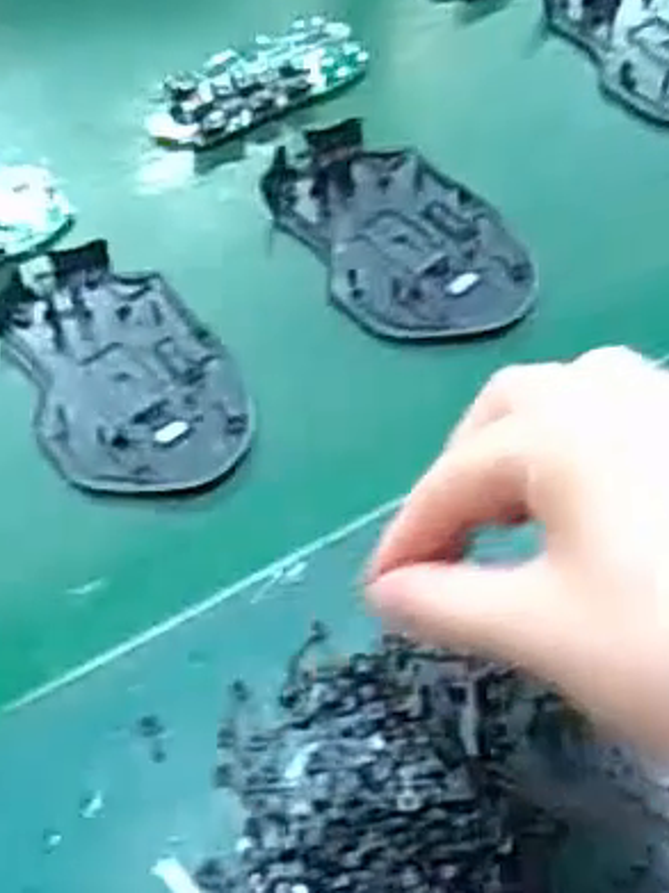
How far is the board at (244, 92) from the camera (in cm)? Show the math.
Edge pixels: (148, 131), (356, 38)
Real size ≈ 9.8 cm
Apparent size = √((356 − 148)² + (131 − 38)²) = 228 px
Focal length ≈ 1300 px
Depth = focal length × real size ÷ apparent size = 1300 × 9.8 ÷ 228 = 55.9 cm
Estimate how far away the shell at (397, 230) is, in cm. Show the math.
Edge pixels: (276, 148), (518, 323)
Real size ≈ 11.6 cm
Apparent size = √((518 − 276)² + (323 − 148)²) = 299 px
Depth = focal length × real size ÷ apparent size = 1300 × 11.6 ÷ 299 = 50.4 cm
